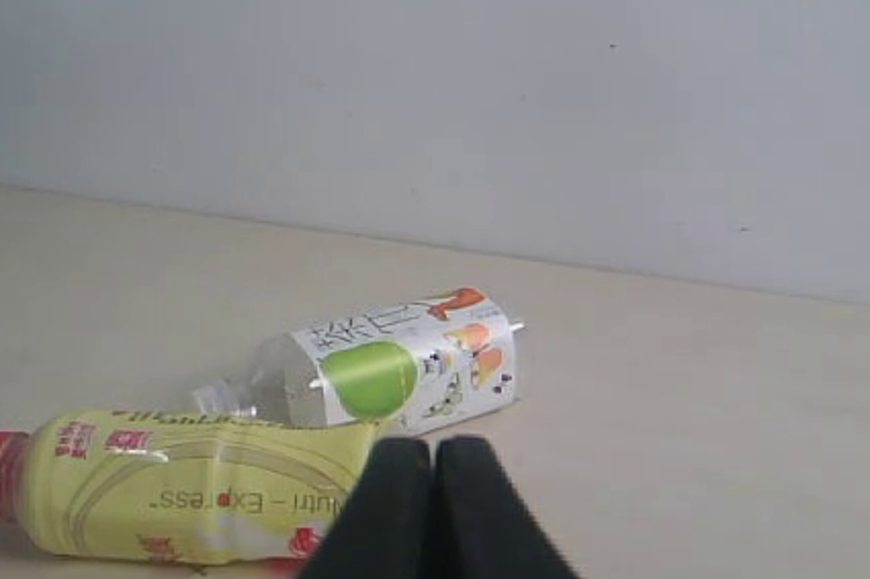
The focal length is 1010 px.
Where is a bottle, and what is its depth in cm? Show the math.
Pixel: (109, 483)
Edges: (160, 561), (168, 414)
Size in pixels = √((168 − 160)² + (561 − 414)²) = 147 px
Real size ≈ 6.3 cm
Distance = focal length × real size / size in pixels = 1010 × 6.3 / 147 = 43.3 cm
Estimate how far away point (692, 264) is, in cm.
71.6
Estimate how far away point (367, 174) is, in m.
0.805
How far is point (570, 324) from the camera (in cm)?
66.2
